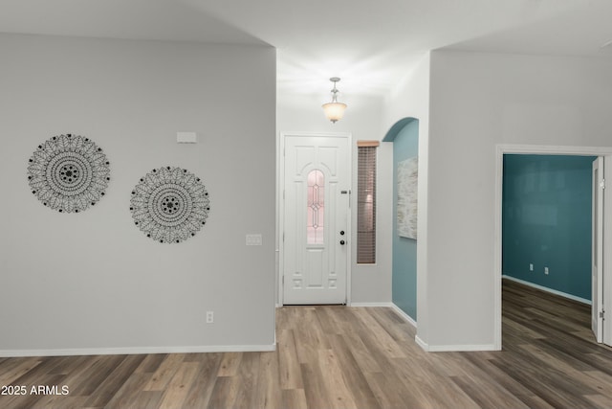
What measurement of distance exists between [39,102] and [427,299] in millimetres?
4120

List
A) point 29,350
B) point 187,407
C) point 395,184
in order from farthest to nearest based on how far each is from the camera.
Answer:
1. point 395,184
2. point 29,350
3. point 187,407

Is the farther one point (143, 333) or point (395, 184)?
point (395, 184)

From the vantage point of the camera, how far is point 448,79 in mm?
3893

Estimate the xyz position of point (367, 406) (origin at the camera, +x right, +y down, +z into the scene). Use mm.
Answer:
(426, 1394, 2729)

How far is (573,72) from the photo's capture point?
398 centimetres

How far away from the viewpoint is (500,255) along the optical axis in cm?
392

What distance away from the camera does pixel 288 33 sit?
3.55m

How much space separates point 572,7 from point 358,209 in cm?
332

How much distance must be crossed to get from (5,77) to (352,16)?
3205 mm

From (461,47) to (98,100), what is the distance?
349 cm

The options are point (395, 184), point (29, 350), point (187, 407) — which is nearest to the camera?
point (187, 407)

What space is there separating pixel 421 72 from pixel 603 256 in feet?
8.77

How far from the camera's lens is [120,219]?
3.74 metres

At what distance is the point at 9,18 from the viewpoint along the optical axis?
3.34m

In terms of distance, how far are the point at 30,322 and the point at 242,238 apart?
6.80 feet

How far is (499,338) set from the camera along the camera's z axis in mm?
3863

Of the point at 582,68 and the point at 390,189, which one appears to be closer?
the point at 582,68

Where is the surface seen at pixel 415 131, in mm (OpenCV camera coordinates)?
(1311, -870, 4727)

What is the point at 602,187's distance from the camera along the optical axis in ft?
13.4

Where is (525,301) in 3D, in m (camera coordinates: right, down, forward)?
(3.29, 1.45, 5.91)

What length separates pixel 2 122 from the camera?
3639 mm
